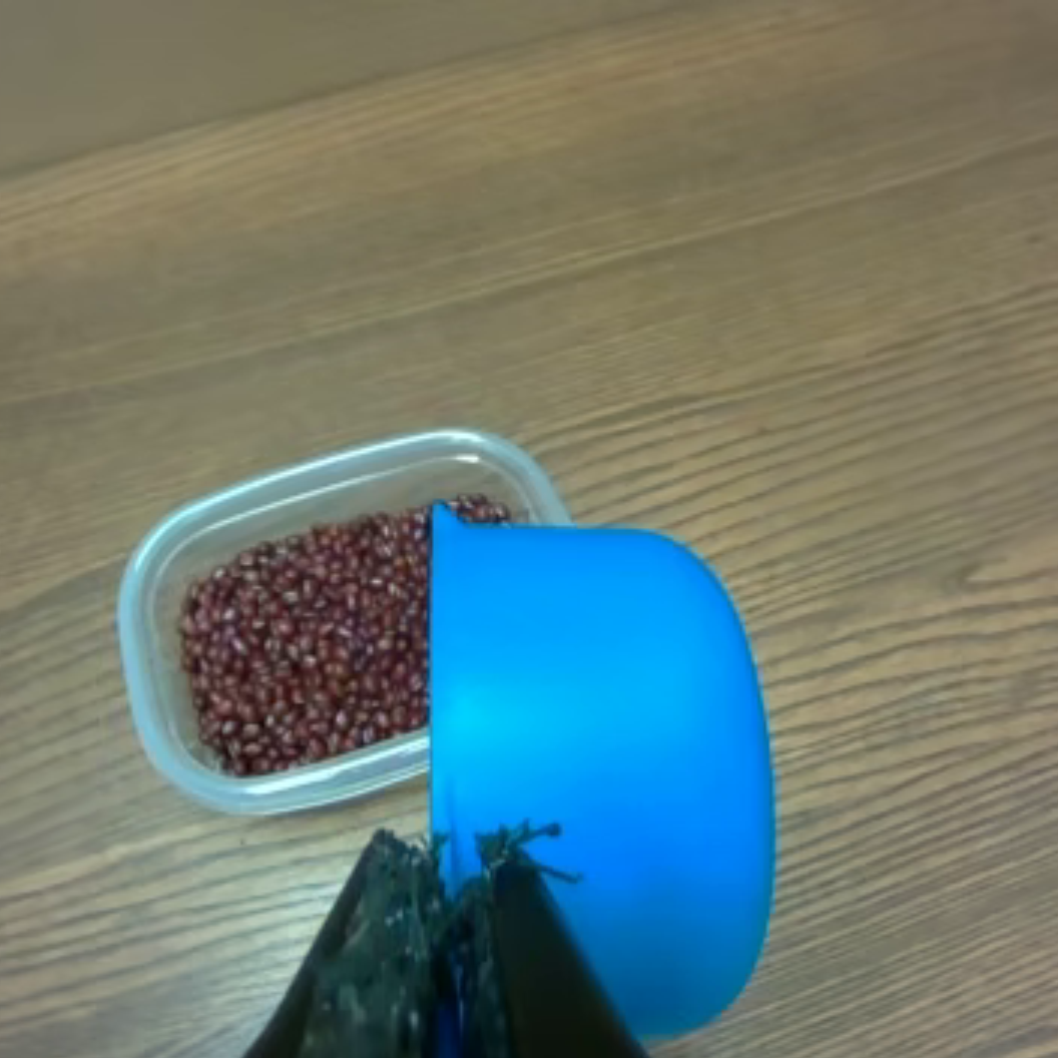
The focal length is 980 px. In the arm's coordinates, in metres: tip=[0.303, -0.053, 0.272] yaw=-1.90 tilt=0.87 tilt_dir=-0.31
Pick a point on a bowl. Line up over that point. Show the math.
Bowl: pixel (425, 467)
Going straight down, the gripper lands at: (487, 971)
Offset right in the picture ≈ -0.024 m
Offset up in the picture ≈ 0.173 m
Picture right, in the arm's axes = (cos(yaw), sin(yaw)) = (cos(-1.90), sin(-1.90)) = (-0.323, -0.946)
Picture up, in the arm's axes = (-sin(yaw), cos(yaw)) = (0.946, -0.323)
Move = offset right × picture right + offset up × picture up = -0.024 × (-0.323, -0.946) + 0.173 × (0.946, -0.323) = (0.171, -0.033) m
Target = tip + move = (0.303, -0.053) + (0.171, -0.033) = (0.474, -0.086) m
Distance to move = √(0.171² + (-0.033)²) = 0.174 m
Lined up before the move (within 0.02 m)? 0.174 ≥ 0.02, so no
